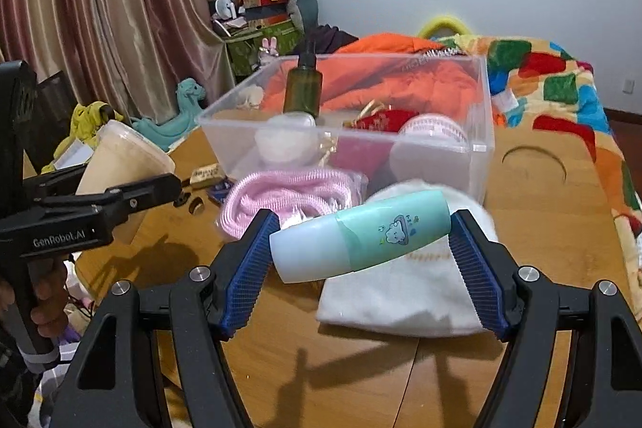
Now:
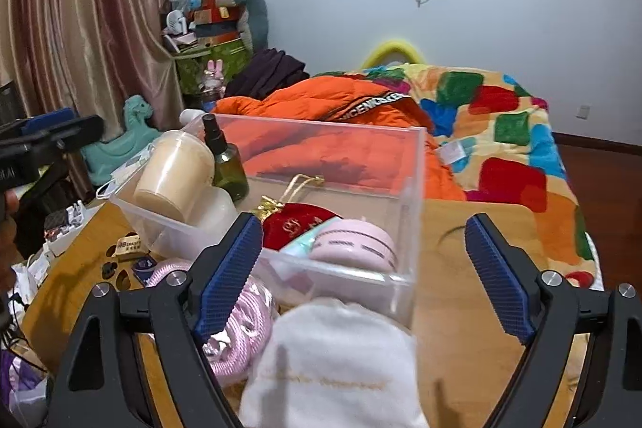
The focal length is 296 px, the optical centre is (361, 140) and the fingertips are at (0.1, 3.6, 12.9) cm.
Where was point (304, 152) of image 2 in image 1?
[374, 92]
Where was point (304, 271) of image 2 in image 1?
[394, 146]
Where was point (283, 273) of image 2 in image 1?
[374, 153]
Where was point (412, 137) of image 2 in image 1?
[475, 64]
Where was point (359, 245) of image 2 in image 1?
[440, 130]
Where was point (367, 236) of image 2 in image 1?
[446, 124]
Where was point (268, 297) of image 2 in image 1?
[358, 180]
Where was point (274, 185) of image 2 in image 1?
[348, 117]
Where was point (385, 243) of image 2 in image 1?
[461, 132]
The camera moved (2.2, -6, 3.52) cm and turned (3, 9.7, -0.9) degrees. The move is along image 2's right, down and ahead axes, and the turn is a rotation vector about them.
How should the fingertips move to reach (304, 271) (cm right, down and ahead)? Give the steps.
Same point in image 1: (394, 146)
Lens distortion: too large to triangulate
Estimated depth ~ 15.3 cm
Right of the camera ~ -3.2 cm
Down from the camera ~ 7.4 cm
Offset = (right, down, depth) - fingertips = (-3.2, 7.4, 15.3) - (0.1, 3.6, 12.9) = (-3.3, 3.8, 2.4) cm
Between the fingers? no
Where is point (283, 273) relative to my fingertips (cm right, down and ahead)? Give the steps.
Same point in image 1: (374, 153)
Lens distortion: too large to triangulate
Estimated depth ~ 16.2 cm
Right of the camera ~ -4.7 cm
Down from the camera ~ 8.0 cm
Offset = (right, down, depth) - fingertips = (-4.7, 8.0, 16.2) - (0.1, 3.6, 12.9) = (-4.8, 4.4, 3.3) cm
Between the fingers? no
